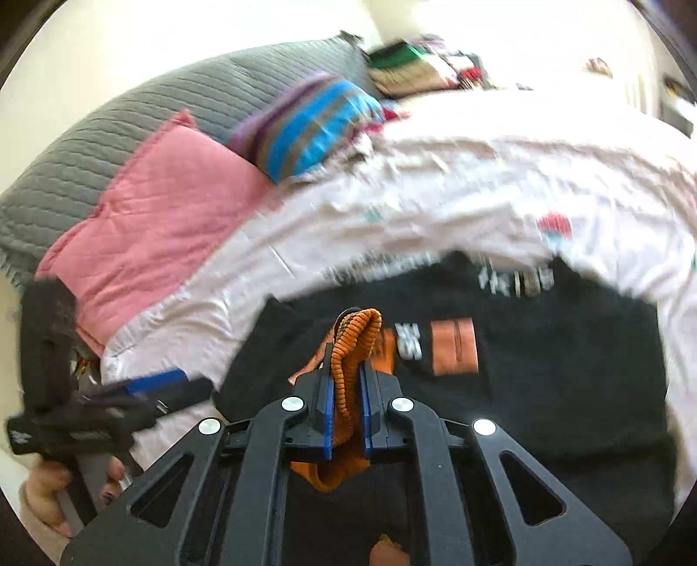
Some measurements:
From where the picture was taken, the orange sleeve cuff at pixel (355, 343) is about 0.111 meters away.
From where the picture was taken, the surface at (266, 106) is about 0.858 meters away.
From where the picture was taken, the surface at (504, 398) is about 0.174 meters away.
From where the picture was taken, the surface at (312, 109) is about 0.696 meters away.
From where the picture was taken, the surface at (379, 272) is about 0.342 meters away.
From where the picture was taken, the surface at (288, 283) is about 0.390 meters away.
